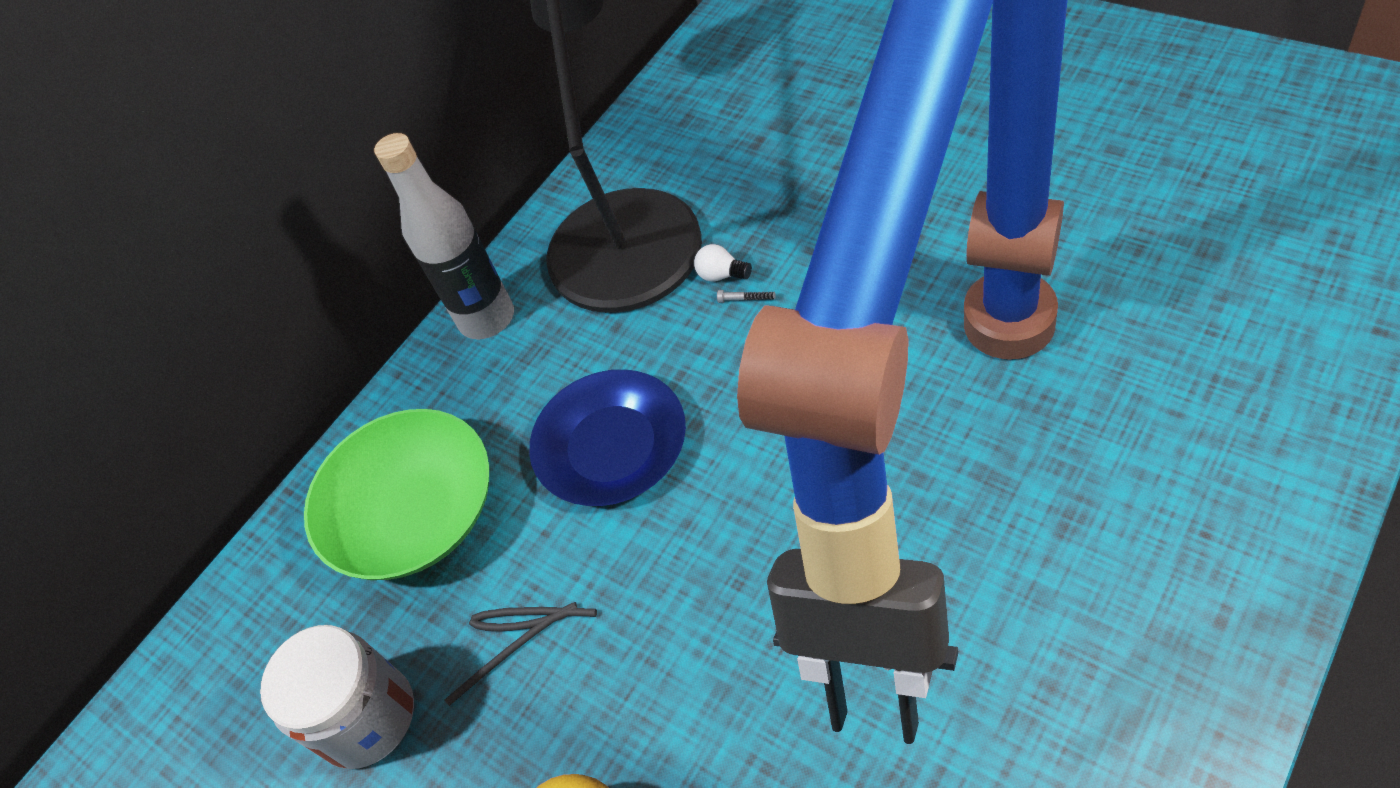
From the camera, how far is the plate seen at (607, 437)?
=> 1004 mm.
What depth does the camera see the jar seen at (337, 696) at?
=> 806 mm.
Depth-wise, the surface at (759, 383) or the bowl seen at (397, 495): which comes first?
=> The surface at (759, 383).
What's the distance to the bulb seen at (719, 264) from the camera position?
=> 1063 mm.
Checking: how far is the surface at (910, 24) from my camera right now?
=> 519 mm.
